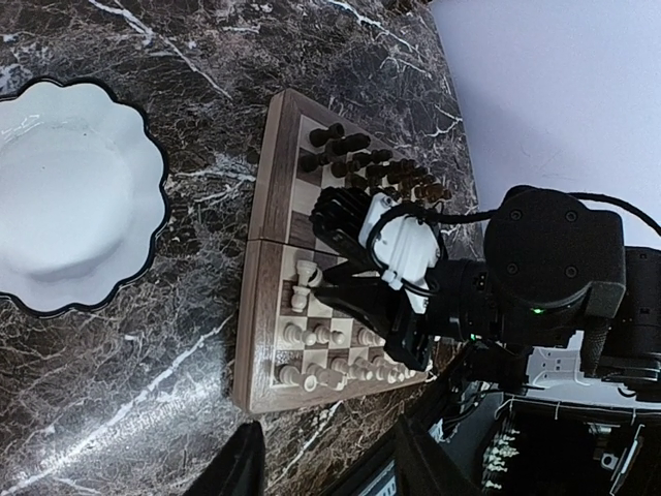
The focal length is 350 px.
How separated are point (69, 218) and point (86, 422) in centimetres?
14.2

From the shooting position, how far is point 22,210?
0.17m

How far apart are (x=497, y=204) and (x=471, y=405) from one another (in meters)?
0.42

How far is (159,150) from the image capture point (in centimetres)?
20.0

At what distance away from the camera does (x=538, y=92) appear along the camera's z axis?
57.0 centimetres

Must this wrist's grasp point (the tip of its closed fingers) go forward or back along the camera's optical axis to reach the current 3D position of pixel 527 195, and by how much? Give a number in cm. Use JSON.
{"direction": "forward", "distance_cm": 5.8}

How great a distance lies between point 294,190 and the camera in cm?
30.2

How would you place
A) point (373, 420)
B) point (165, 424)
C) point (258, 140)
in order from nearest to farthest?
point (165, 424), point (258, 140), point (373, 420)

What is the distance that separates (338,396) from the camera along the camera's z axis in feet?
1.09

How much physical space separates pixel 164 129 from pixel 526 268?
258 millimetres

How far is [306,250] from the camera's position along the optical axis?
30.8 cm

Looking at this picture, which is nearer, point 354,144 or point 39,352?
point 39,352

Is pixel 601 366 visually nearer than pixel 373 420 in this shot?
Yes

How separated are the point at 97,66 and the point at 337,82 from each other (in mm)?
265

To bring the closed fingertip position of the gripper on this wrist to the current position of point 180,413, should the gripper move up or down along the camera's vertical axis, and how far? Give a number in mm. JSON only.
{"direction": "down", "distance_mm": 76}

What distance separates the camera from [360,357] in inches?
14.07

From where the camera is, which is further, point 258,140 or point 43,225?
point 258,140

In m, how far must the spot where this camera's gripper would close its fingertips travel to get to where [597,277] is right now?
0.13

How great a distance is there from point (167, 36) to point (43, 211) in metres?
0.17

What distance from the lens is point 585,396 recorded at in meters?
0.63

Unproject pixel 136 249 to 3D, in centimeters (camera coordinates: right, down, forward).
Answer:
(-11.4, 0.0, 19.9)

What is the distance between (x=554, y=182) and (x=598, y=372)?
57.6 cm

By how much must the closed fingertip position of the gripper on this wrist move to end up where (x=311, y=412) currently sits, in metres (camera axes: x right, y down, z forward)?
(-0.013, 0.114, 0.247)

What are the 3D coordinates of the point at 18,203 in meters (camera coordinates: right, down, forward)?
(-0.190, -0.029, 0.164)

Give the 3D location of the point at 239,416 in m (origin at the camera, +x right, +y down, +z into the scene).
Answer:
(-0.072, 0.146, 0.281)

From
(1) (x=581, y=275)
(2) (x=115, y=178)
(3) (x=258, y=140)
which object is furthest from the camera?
(3) (x=258, y=140)

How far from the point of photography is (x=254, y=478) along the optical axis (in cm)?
8.0
